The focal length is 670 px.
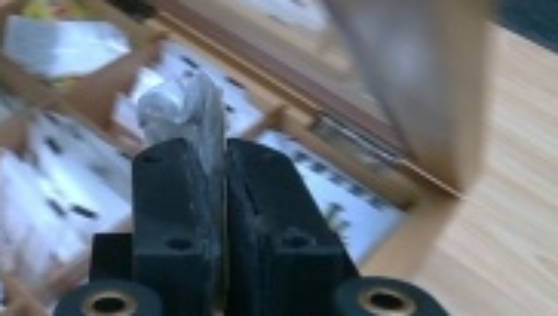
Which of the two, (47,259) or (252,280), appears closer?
(252,280)

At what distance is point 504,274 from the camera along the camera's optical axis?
354 mm

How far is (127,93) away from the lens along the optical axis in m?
0.304

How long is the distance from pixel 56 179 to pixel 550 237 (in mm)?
263

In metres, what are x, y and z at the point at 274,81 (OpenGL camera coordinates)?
(-0.003, 0.034, -0.298)

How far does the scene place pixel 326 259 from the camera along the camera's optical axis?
77mm

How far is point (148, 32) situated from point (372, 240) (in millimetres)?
144

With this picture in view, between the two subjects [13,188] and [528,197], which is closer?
[13,188]

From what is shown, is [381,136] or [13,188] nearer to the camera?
[13,188]

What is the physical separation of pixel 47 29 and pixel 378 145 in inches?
6.48

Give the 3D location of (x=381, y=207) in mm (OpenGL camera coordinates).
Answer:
(38, -19, -268)

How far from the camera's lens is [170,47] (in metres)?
0.312

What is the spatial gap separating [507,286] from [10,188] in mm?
240

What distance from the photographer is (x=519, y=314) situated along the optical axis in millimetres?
339

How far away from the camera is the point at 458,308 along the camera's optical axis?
1.094 feet

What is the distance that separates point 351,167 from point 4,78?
0.502ft

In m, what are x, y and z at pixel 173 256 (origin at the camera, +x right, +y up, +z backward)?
(-0.012, -0.011, -0.074)

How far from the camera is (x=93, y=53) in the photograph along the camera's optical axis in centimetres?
30.6

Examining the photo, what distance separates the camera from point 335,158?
0.928 ft

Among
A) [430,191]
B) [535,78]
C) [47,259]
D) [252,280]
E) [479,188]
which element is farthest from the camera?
[535,78]

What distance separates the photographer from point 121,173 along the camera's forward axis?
0.805 feet

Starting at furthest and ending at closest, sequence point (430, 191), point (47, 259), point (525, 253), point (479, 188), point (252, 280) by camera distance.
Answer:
point (479, 188)
point (525, 253)
point (430, 191)
point (47, 259)
point (252, 280)

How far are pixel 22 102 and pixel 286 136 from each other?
0.376ft
